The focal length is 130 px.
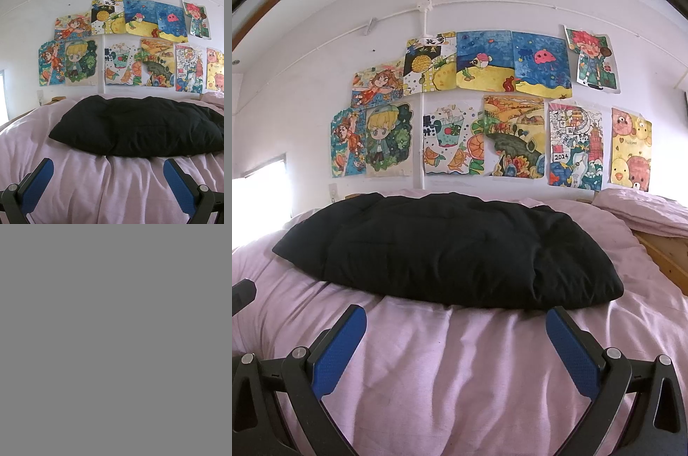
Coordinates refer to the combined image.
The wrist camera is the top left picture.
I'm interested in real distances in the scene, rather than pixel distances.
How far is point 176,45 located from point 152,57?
0.776 feet

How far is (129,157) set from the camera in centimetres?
26.0

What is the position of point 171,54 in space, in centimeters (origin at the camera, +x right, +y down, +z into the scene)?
(44.1, -43.3, 84.8)

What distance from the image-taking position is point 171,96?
0.927m

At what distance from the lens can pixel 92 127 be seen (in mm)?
272

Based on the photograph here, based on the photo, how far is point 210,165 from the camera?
223mm

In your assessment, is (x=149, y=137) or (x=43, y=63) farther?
(x=43, y=63)

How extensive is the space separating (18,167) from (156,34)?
41.27 inches

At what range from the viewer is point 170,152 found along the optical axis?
0.830ft

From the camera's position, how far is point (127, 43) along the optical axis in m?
0.850

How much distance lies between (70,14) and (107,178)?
1124 mm

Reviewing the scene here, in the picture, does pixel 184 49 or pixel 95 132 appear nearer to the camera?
pixel 95 132

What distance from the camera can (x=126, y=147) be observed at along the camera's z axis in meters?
0.250

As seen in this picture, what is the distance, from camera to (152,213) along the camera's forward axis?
0.142 m

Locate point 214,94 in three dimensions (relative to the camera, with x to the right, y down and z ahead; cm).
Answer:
(71.8, -13.6, 70.8)

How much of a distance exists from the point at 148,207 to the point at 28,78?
3.924ft

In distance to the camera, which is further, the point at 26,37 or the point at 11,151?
the point at 26,37
